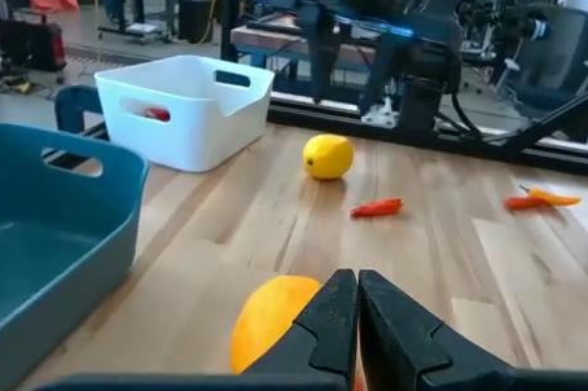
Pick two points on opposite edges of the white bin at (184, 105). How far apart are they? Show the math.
Actual span ≈ 19.7 cm
Edges: (98, 93), (264, 128)
Apparent span = √((264 − 98)² + (128 − 93)²) = 170 px
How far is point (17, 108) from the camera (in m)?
2.875
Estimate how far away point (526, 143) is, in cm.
60.3
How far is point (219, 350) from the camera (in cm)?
24.6
